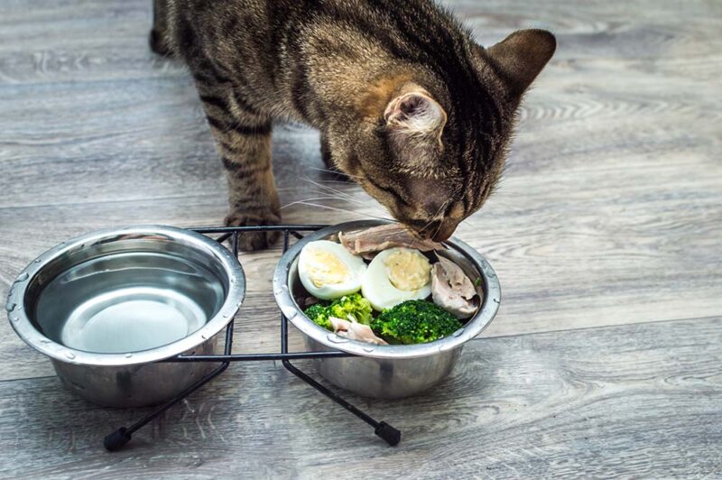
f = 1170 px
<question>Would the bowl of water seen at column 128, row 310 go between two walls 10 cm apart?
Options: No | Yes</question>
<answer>No</answer>
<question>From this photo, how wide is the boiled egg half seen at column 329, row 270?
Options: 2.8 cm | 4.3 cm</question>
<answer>4.3 cm</answer>
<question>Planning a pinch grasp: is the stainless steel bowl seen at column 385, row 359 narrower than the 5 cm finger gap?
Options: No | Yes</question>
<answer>No</answer>
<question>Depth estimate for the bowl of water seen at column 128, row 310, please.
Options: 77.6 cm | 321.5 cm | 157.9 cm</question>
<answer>77.6 cm</answer>
